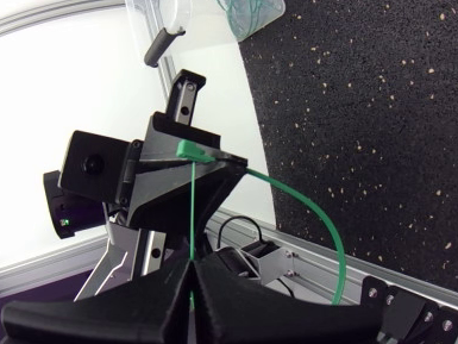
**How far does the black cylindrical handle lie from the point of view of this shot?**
272mm

